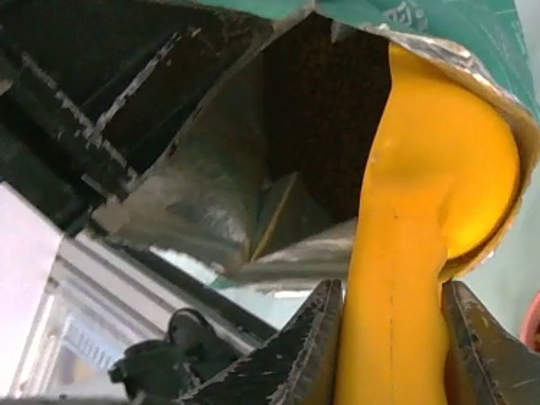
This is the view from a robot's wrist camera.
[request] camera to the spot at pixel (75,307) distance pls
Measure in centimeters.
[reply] It's about 79.8 centimeters away.
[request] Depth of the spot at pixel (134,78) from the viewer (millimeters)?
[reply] The depth is 210 millimeters.
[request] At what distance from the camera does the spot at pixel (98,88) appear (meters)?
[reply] 0.205 meters from the camera.
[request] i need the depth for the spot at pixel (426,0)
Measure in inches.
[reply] Looks like 9.1 inches.
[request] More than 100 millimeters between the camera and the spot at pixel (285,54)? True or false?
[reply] True
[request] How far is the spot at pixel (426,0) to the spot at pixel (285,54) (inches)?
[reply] Best guess: 3.1 inches.
